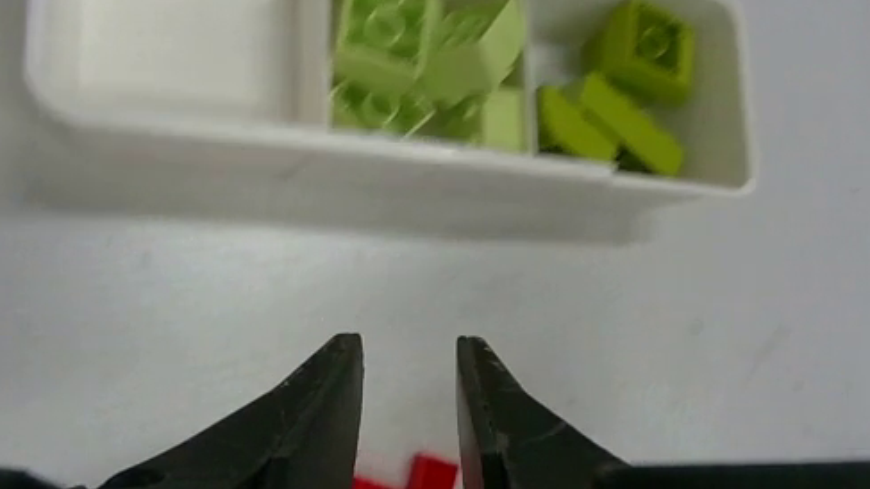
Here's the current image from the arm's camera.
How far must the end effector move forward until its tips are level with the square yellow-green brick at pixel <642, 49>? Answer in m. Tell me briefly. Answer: 0.192 m ahead.
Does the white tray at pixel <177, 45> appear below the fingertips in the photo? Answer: No.
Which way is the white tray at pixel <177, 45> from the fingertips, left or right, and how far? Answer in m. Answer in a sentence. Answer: That's 0.093 m to the left.
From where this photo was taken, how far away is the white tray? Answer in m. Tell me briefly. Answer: 0.258 m from the camera.
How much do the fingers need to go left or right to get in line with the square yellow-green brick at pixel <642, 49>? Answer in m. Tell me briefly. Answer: Estimate: 0.095 m to the right.
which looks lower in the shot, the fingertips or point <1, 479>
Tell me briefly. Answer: In the shot, point <1, 479> appears lower than the fingertips.
